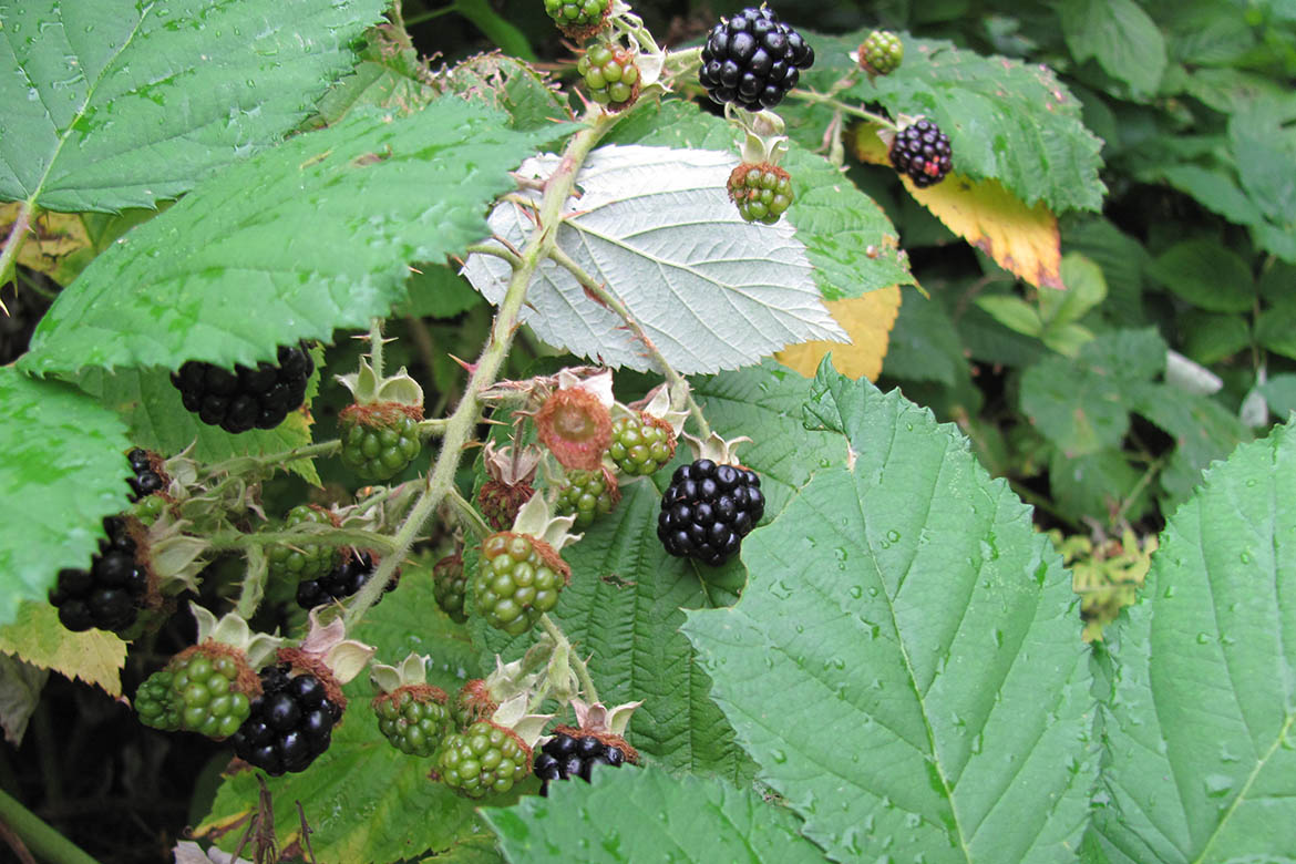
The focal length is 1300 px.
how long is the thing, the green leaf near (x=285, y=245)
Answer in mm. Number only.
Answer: 104
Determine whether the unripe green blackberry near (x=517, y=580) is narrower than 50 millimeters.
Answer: Yes
